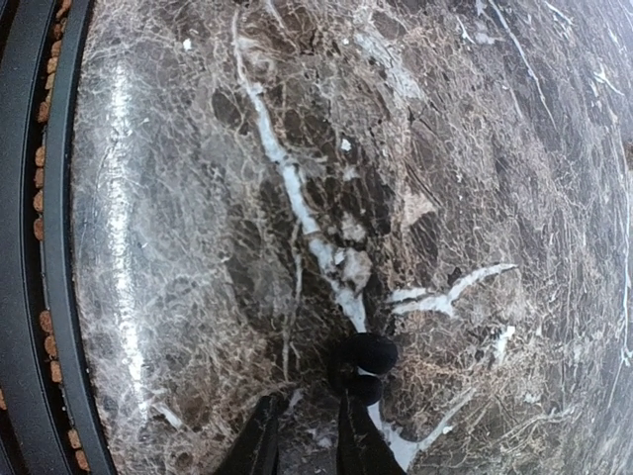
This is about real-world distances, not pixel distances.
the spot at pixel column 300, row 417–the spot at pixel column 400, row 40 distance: 16 centimeters
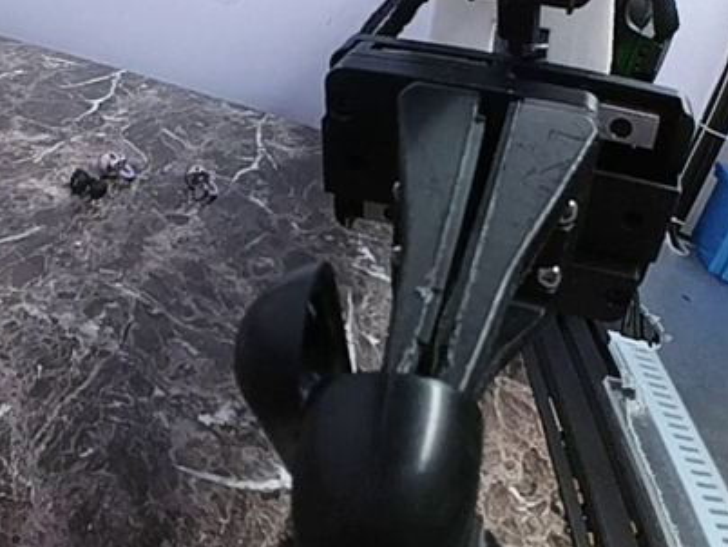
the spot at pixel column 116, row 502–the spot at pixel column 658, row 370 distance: 38 centimeters
